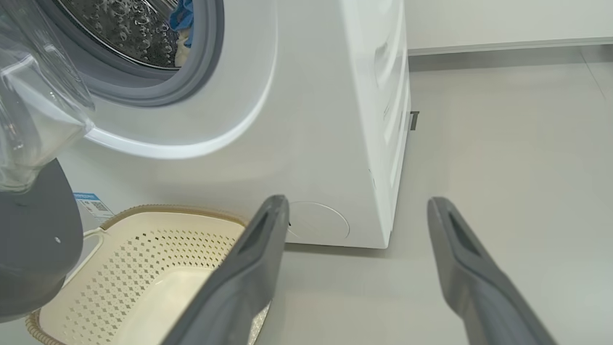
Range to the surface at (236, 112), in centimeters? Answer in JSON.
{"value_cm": 46.7}
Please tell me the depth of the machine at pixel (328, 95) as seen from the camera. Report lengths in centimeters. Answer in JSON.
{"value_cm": 39.9}
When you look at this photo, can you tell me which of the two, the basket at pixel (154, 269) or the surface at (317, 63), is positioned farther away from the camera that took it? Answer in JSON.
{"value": "basket at pixel (154, 269)"}
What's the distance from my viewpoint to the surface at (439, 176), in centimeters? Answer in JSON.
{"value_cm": 70.4}
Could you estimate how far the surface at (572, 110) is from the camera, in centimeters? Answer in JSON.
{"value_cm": 75.3}
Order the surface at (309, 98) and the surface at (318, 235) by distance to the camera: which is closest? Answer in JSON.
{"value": "surface at (309, 98)"}
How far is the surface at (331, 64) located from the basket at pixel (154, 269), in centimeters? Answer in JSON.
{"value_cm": 50.3}
